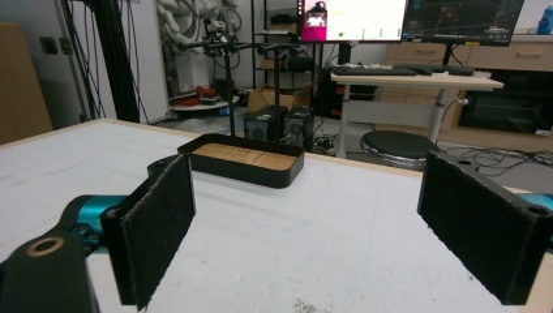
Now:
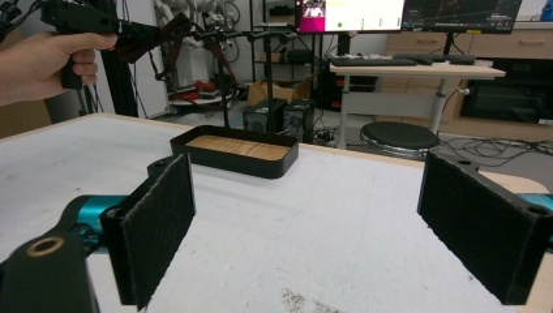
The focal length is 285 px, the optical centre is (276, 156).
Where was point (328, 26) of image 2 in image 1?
[329, 35]
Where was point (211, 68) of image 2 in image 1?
[212, 74]
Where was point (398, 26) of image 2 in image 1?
[398, 37]
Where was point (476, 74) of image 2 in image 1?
[475, 85]
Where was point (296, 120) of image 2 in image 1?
[297, 127]
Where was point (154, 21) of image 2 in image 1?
[157, 27]
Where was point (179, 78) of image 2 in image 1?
[180, 84]
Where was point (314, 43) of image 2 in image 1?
[315, 51]
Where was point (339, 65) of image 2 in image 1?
[340, 74]
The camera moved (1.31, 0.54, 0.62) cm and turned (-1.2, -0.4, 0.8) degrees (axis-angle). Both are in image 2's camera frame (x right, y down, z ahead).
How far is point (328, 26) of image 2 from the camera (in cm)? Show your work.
In image 1: (329, 35)
Lens distortion: small
Without the rotation = (329, 35) rotated by (1.2, 0.4, -0.8) degrees = (330, 27)
Shift in x = 330 - 328 = 2 px, too small to triangulate
Estimated depth ~ 163.4 cm
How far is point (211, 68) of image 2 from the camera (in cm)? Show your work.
In image 1: (212, 74)
Lens distortion: small
Without the rotation = (212, 74) rotated by (1.2, 0.4, -0.8) degrees = (213, 69)
Shift in x = 213 - 211 = 2 px, too small to triangulate
Estimated depth ~ 312.7 cm
